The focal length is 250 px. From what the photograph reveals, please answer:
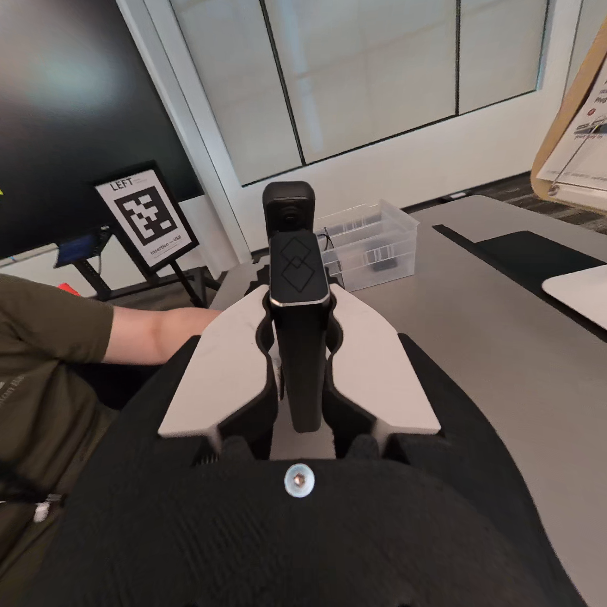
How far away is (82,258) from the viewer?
142.5 cm

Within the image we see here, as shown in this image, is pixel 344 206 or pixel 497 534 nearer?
pixel 497 534

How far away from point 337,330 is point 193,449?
2.32 inches

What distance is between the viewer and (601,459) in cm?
20.0

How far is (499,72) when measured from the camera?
2.31m

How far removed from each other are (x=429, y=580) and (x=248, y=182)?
307.2cm

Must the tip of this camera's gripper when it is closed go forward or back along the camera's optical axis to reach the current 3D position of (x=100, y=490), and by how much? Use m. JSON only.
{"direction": "back", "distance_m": 0.093}

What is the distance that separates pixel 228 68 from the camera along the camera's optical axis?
7.425 feet

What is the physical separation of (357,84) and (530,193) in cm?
188.5

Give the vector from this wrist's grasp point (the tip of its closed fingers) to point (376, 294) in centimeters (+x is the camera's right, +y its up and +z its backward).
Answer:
(13.5, 1.0, -32.2)

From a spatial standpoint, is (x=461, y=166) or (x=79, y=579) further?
(x=461, y=166)

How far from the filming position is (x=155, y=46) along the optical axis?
2063 millimetres

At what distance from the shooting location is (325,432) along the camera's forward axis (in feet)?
0.92

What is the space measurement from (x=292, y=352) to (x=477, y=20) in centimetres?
344.7

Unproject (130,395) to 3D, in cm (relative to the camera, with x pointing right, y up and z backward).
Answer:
(-35.7, -19.0, -52.6)

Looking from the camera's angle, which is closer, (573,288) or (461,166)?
(573,288)

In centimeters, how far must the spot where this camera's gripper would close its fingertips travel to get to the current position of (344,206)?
293.5

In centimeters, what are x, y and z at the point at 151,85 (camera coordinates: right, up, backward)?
(-67.6, 97.2, -113.4)

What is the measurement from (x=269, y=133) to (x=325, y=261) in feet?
8.68

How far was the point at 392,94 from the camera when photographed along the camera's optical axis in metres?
2.38

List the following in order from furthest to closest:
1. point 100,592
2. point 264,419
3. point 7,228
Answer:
point 7,228, point 264,419, point 100,592

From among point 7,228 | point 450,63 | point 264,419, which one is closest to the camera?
point 264,419

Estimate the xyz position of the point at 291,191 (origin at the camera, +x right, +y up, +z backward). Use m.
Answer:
(-0.010, 0.093, -0.212)

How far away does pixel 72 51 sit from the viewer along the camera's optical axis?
1.06 meters

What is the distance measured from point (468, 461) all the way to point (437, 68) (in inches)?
130.16

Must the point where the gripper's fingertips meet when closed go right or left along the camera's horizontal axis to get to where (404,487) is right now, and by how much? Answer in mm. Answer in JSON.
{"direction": "right", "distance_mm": 20}

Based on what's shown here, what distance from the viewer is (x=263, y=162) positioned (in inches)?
104.25
